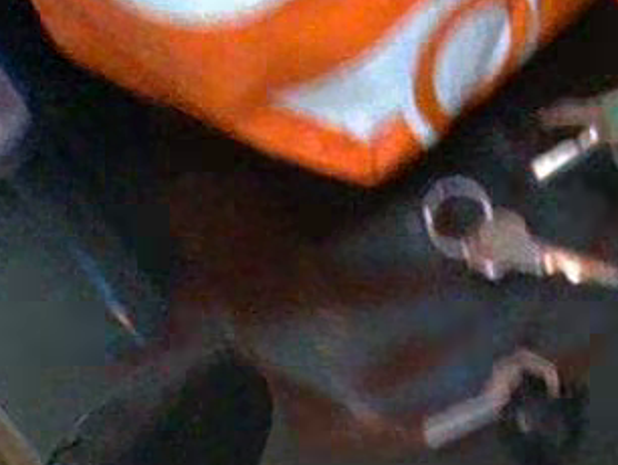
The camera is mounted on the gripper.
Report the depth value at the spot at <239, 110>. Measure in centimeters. about 28.2 centimeters
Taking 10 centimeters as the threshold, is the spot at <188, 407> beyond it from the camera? nope
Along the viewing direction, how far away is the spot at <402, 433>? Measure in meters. about 0.249 meters
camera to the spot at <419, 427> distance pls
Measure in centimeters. about 24.9 centimeters
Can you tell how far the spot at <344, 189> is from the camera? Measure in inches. about 12.4 inches
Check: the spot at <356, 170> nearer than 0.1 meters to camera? nope
